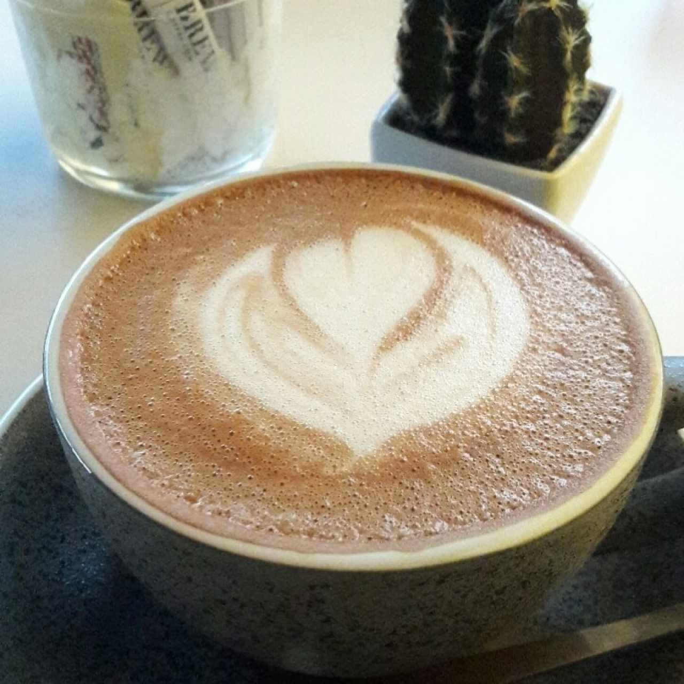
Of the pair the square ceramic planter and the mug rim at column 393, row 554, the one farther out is the square ceramic planter.
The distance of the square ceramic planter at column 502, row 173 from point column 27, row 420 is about 0.125 m.
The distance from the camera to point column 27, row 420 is 0.259 m.
